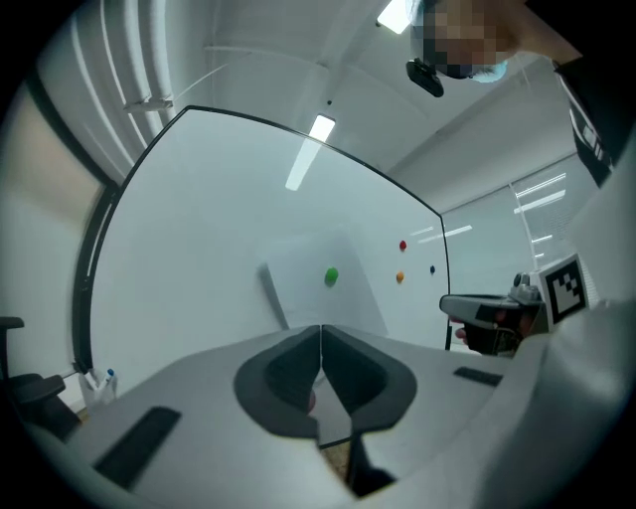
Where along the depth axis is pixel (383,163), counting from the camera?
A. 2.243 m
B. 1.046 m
A
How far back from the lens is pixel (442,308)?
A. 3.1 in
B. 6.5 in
B
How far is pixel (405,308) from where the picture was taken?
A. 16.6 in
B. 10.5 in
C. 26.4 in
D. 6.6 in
A
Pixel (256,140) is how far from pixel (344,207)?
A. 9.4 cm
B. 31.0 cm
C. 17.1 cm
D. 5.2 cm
B
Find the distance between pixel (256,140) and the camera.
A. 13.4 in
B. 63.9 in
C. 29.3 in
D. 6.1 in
A
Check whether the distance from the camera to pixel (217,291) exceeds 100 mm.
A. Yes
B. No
A
